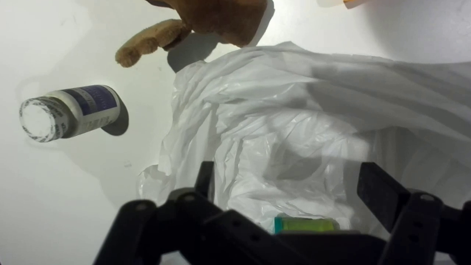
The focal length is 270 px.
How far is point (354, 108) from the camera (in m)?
0.24
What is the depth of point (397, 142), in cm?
24.2
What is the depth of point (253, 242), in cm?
8.3
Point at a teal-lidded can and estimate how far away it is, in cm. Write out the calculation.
Pixel: (305, 224)
Edge pixels: (274, 225), (336, 223)
Apparent size = √((336 - 274)² + (225 - 223)²) = 62 px
Real size ≈ 6.2 cm
Distance = focal length · real size / apparent size = 270 · 6.2 / 62 = 27.0 cm
